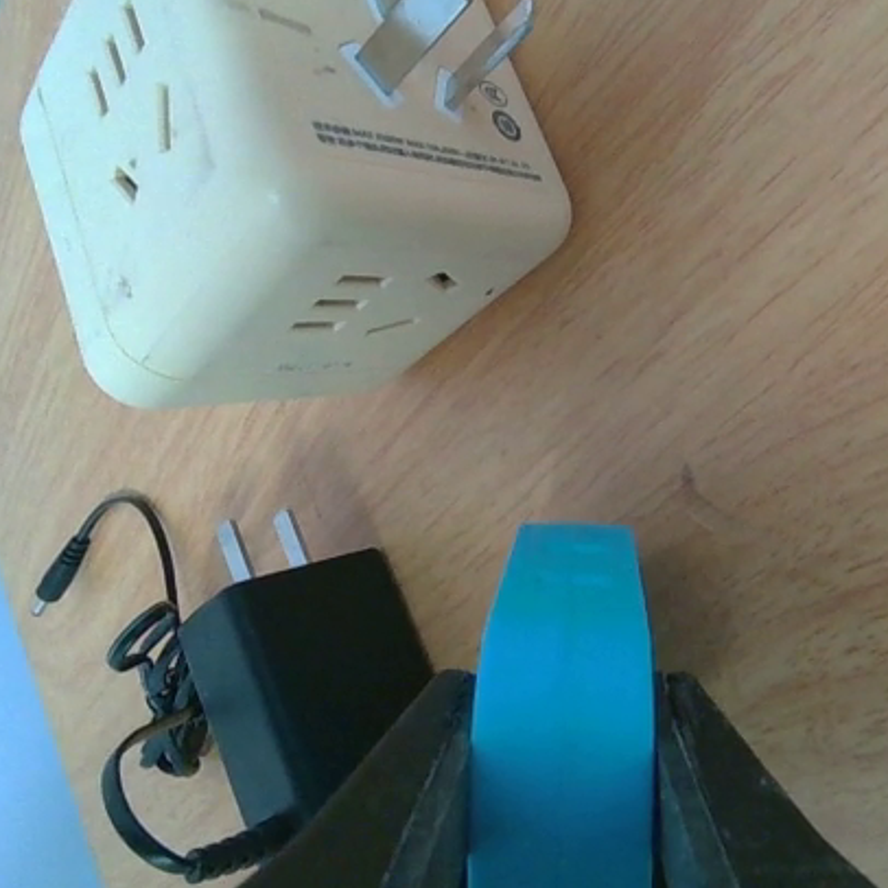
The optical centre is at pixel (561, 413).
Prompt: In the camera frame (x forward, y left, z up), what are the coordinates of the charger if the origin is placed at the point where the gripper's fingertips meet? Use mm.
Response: (55, 47, -10)

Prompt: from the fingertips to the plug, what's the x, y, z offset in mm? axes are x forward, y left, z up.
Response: (0, 36, 60)

